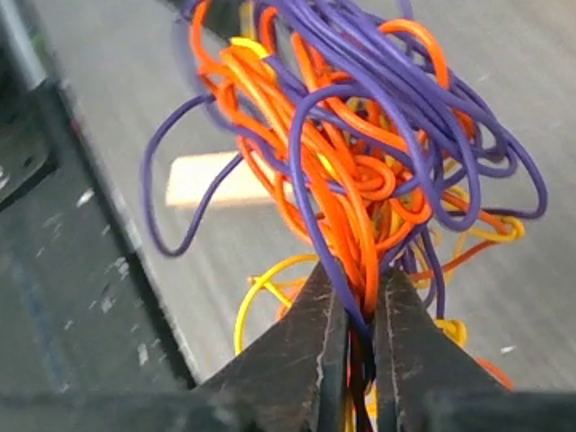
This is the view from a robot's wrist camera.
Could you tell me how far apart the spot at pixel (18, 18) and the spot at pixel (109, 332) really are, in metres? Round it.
0.26 metres

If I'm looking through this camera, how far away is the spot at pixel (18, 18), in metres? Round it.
0.51 metres

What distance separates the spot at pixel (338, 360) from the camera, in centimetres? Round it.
9 centimetres

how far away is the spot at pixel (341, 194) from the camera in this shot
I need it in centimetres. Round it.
12 centimetres

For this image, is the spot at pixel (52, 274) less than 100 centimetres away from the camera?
yes

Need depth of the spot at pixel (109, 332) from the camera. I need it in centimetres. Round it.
38 centimetres

